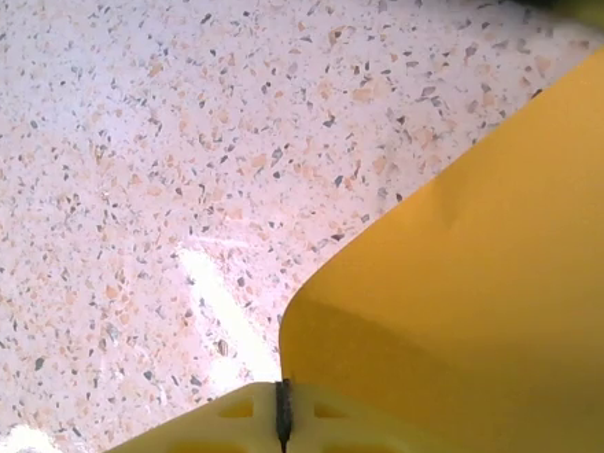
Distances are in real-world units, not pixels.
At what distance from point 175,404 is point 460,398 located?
0.084 metres

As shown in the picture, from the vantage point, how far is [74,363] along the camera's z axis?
180mm

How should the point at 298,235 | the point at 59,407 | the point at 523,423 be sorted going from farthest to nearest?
the point at 59,407
the point at 298,235
the point at 523,423

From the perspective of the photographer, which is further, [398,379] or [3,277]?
[3,277]

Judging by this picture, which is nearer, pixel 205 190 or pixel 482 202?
pixel 482 202

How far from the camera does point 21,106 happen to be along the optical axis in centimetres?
20.6

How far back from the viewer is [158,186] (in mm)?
173

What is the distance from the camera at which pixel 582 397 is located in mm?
116

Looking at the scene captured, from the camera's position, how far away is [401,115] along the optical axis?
14.3 cm

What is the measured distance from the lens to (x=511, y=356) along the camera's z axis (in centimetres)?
12.3

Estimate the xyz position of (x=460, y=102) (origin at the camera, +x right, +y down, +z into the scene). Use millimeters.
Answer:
(40, -31, 137)

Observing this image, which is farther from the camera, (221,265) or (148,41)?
(148,41)

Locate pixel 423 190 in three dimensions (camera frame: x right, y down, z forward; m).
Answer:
(0.031, -0.009, 0.138)

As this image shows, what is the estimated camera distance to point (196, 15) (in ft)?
0.574

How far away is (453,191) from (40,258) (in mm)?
146

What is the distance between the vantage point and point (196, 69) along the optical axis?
0.172 m

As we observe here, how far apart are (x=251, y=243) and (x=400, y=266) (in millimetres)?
44

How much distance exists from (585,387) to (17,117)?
0.210 metres

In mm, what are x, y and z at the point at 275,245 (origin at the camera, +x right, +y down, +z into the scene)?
(-8, 5, 154)

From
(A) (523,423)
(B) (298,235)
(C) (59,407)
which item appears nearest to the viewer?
(A) (523,423)

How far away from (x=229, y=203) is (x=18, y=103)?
110 mm

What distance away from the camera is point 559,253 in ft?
0.401

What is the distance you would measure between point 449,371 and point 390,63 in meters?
0.081
